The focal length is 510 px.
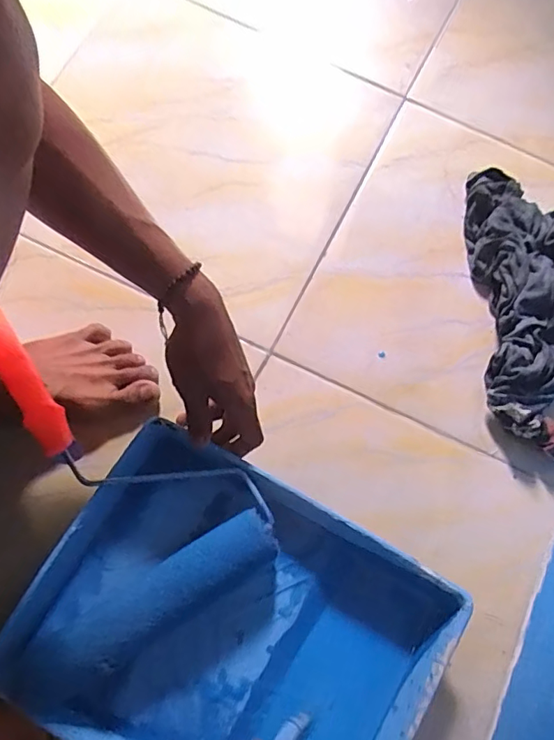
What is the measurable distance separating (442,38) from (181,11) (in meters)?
0.565

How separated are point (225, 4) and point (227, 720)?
1.115 m

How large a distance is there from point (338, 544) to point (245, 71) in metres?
0.956

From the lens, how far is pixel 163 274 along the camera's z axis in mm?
417

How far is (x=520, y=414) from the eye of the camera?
51.8 cm

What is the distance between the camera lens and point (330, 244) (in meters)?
0.646

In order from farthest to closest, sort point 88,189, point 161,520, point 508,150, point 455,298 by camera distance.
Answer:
point 508,150
point 455,298
point 161,520
point 88,189

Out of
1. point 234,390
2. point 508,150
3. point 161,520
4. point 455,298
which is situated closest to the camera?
point 234,390

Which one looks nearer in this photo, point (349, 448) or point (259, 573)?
point (259, 573)

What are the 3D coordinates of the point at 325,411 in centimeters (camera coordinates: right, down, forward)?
(5.5, 5.1, 56.3)

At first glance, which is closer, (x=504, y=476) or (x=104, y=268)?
(x=504, y=476)

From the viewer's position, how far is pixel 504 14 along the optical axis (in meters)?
0.751

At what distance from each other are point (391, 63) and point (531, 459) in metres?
0.582

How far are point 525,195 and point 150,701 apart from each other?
66.9 cm

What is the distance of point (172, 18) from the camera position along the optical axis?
1071mm

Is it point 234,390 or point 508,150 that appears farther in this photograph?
point 508,150

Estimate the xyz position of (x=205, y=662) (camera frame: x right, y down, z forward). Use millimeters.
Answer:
(-67, 275, 440)

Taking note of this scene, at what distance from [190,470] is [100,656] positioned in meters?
0.173

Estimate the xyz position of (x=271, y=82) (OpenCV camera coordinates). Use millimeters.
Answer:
(-3, -509, 1051)

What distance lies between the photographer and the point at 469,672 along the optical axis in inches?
17.79

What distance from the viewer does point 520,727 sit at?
1.277 ft

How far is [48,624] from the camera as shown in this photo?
1.417 feet

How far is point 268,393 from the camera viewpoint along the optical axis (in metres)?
0.568
